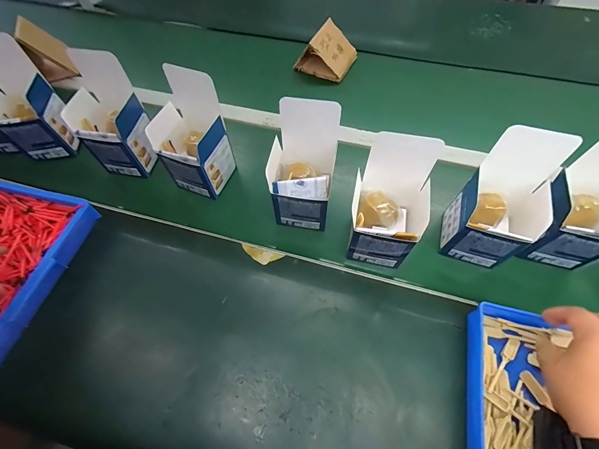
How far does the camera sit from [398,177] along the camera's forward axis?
0.398m

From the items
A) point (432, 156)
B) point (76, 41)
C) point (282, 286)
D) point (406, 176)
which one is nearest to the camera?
point (432, 156)

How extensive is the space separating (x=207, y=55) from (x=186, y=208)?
0.664 meters

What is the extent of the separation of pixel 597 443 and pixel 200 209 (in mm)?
544

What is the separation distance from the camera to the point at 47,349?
398 millimetres

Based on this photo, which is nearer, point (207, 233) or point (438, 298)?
point (438, 298)

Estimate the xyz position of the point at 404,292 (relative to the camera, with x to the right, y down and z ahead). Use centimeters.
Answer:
(15.1, 9.7, 42.5)

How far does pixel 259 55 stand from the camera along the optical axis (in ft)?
3.439

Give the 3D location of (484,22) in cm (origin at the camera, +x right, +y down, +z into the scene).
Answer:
(46.6, -50.9, 74.9)

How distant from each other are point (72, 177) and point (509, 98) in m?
1.101

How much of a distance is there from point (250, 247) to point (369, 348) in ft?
0.741

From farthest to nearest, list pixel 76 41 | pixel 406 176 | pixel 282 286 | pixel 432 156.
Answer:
pixel 76 41 → pixel 282 286 → pixel 406 176 → pixel 432 156

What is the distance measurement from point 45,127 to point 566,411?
0.750m

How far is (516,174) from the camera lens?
0.393 metres

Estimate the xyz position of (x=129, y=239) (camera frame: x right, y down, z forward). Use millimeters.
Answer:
(-274, 25, 478)

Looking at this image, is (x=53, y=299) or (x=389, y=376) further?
(x=53, y=299)

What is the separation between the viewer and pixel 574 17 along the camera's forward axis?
747 millimetres

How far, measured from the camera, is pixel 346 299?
42.6cm

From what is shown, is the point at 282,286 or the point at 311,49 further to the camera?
the point at 311,49

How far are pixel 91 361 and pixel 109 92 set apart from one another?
72.1 centimetres

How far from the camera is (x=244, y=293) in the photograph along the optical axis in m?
0.452

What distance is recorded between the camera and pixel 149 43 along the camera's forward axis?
2.547 feet

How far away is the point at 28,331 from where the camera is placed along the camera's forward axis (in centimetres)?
39.6
